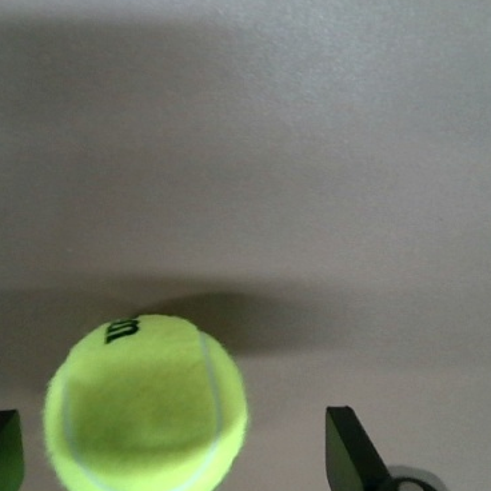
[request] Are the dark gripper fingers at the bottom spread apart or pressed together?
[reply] The gripper fingers are spread apart.
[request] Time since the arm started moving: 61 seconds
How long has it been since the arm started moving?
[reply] 61 seconds
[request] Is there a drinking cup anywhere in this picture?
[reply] No, there is no drinking cup in view.
[request] At what distance from the camera does the yellow-green ball at (146, 418) appear? Tell me briefly.
[reply] That's 15.3 centimeters.
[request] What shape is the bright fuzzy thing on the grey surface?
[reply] Round, like a sphere
